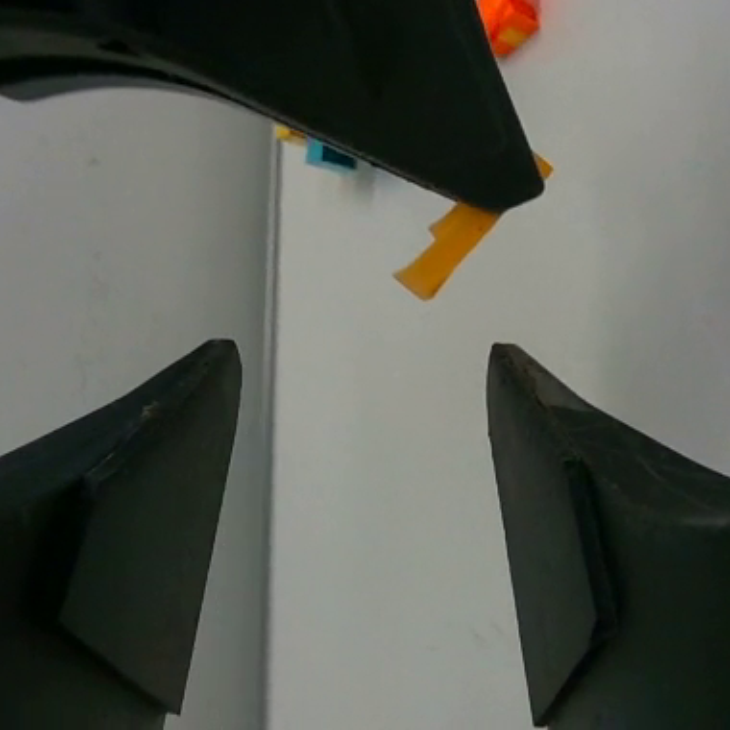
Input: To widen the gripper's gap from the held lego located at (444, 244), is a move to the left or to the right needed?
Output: Left.
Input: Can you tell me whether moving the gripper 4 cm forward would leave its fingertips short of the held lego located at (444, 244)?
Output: Nope.
